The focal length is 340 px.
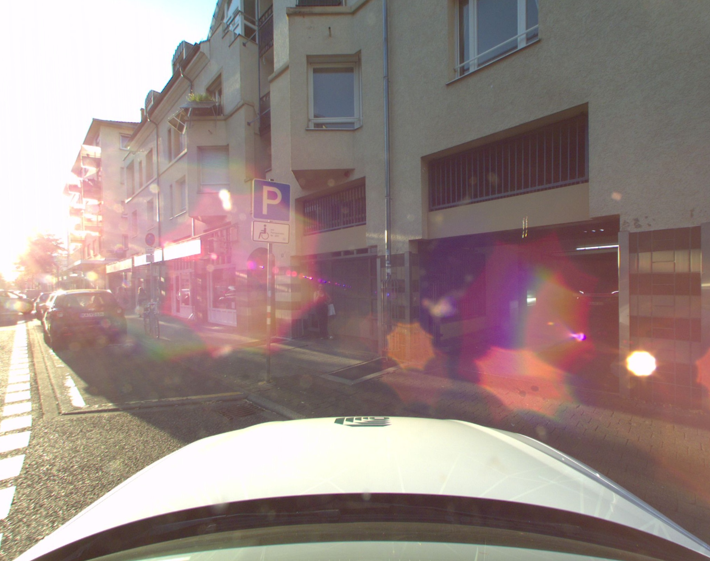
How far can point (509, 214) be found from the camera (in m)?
5.31

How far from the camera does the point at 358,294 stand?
9.49 metres

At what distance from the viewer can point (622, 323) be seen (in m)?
4.15

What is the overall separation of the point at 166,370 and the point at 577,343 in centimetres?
872

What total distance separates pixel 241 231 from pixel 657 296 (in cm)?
1055

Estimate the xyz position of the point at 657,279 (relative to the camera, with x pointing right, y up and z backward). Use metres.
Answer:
(3.56, 0.01, -3.93)

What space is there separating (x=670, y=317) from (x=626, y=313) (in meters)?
0.40

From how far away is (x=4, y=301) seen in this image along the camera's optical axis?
2073 centimetres

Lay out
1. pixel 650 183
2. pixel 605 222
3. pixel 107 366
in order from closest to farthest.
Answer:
pixel 650 183
pixel 605 222
pixel 107 366

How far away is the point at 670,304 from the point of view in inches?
151

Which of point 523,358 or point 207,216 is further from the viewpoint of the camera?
point 207,216

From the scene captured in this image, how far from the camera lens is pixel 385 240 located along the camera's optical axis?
6.87m

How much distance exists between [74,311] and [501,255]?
470 inches

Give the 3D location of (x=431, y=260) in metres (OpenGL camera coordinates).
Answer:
(1.69, 0.43, -7.40)

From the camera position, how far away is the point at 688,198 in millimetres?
3781

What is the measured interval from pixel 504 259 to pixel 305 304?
21.0 feet

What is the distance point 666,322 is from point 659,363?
1.57ft

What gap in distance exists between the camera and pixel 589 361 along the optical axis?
5.95 m

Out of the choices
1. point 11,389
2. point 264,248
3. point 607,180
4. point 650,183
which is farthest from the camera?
point 264,248

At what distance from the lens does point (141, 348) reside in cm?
875

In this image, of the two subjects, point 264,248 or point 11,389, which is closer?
point 11,389

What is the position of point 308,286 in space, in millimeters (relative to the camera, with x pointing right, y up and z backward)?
(-1523, -200, -11058)

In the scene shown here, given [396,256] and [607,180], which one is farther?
[396,256]
